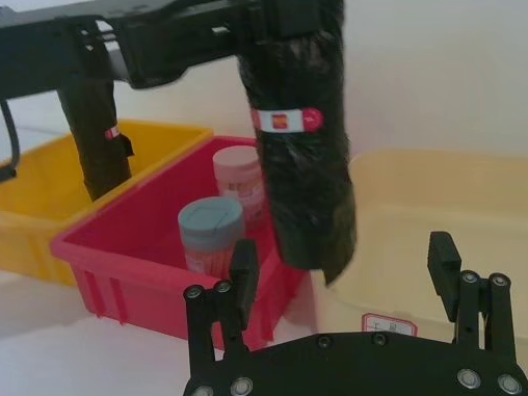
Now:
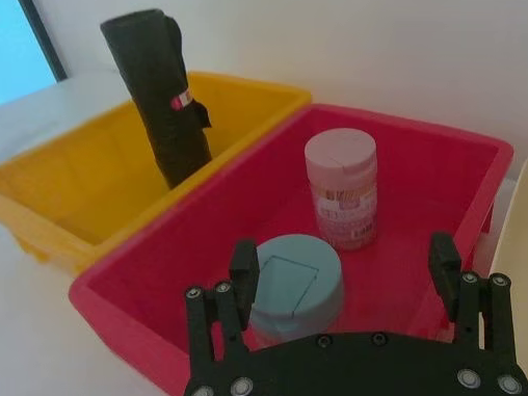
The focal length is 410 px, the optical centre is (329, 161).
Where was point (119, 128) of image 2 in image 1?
[46, 159]
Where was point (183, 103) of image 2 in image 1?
[113, 134]
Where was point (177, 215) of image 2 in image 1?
[120, 202]
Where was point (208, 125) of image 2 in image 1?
[131, 153]
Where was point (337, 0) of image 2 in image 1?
[230, 64]
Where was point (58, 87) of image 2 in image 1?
out of view
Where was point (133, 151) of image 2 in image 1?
[57, 180]
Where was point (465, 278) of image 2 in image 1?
on the gripper
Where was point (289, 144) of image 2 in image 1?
[198, 163]
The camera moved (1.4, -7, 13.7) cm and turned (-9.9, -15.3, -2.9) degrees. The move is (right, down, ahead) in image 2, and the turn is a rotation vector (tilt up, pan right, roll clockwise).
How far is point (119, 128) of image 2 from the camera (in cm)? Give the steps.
Same point in image 1: (46, 159)
Lens distortion: small
Without the rotation = (46, 159) rotated by (9.9, 15.3, 2.9) degrees = (184, 82)
Parallax in x = 184 - 119 = 65 px
Pixels from centre = 184 - 329 = -145 px
Depth = (focal length * move right - pixels from centre * move ahead) / parallax = (410 * 1.4 - (-145) * 13.7) / 65 = (574 - (-1986.5)) / 65 = 2560.5 / 65 = 39.4 cm
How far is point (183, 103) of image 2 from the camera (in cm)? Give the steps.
Same point in image 1: (113, 134)
Lens distortion: small
Without the rotation = (113, 134) rotated by (9.9, 15.3, 2.9) degrees = (238, 59)
Parallax in x = 238 - 183 = 55 px
Pixels from centre = 238 - 329 = -91 px
Depth = (focal length * move right - pixels from centre * move ahead) / parallax = (410 * 1.4 - (-91) * 13.7) / 55 = (574 - (-1246.7)) / 55 = 1820.7 / 55 = 33.1 cm
